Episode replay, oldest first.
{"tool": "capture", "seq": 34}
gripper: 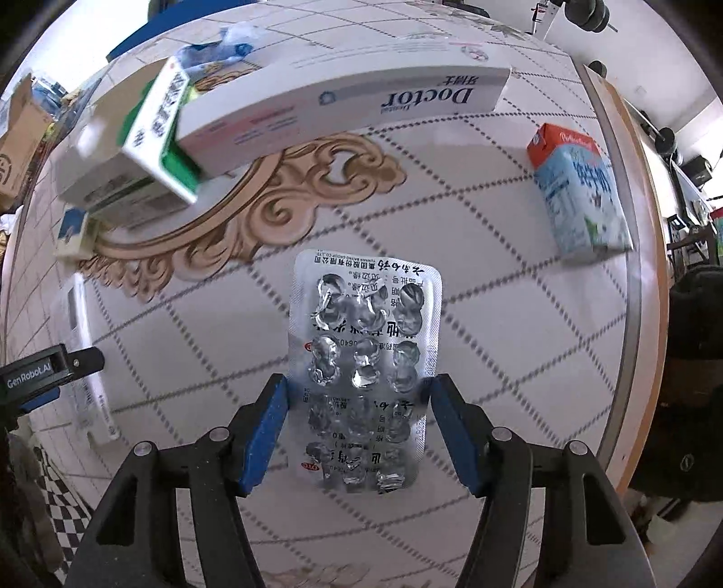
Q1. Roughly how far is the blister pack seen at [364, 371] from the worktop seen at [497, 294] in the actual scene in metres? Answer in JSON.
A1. {"value_m": 0.096}

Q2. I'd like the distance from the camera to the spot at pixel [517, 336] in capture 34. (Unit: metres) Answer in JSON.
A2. {"value_m": 0.148}

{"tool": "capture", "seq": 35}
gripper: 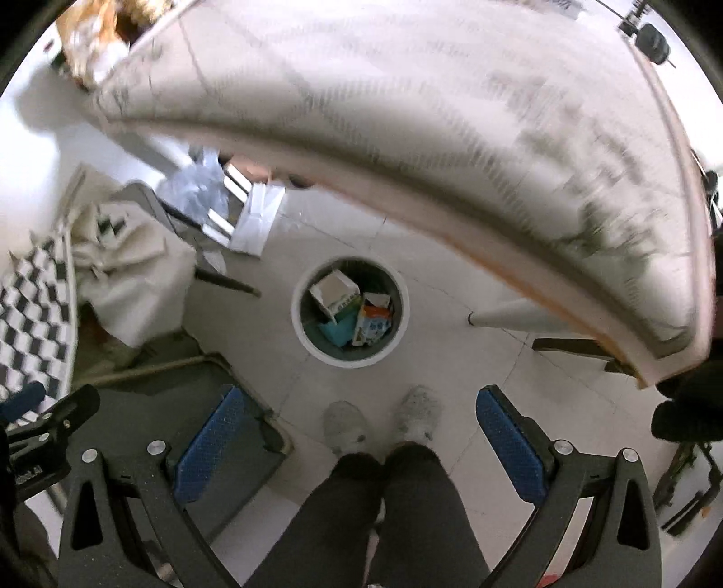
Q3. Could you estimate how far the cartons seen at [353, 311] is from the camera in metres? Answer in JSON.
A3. {"value_m": 0.717}

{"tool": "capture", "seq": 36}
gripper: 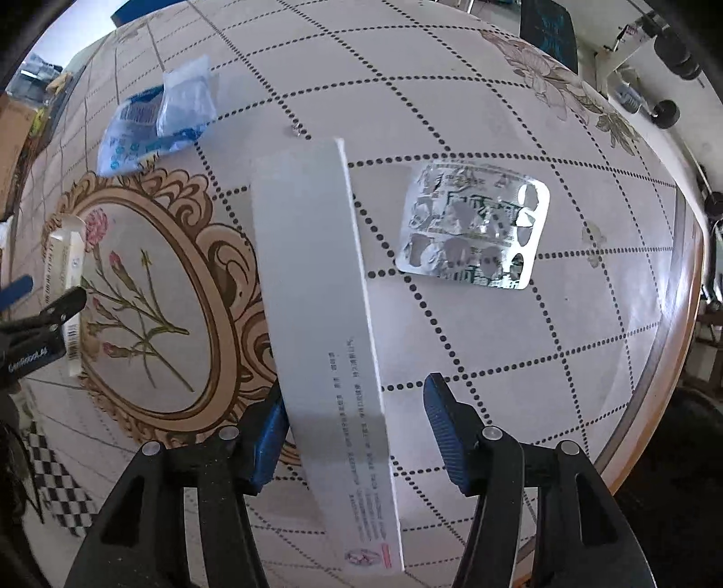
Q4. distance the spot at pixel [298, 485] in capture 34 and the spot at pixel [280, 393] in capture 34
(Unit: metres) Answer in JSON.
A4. {"value_m": 0.087}

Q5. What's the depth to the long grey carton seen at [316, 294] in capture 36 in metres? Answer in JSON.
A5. {"value_m": 0.095}

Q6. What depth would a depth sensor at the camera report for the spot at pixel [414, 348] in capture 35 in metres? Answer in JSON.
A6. {"value_m": 0.832}

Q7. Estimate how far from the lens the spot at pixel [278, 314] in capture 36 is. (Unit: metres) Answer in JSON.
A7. {"value_m": 0.097}

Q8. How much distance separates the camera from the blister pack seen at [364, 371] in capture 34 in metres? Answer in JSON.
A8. {"value_m": 0.109}

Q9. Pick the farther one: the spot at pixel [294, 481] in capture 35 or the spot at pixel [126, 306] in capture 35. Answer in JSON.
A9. {"value": "spot at pixel [294, 481] in capture 35"}

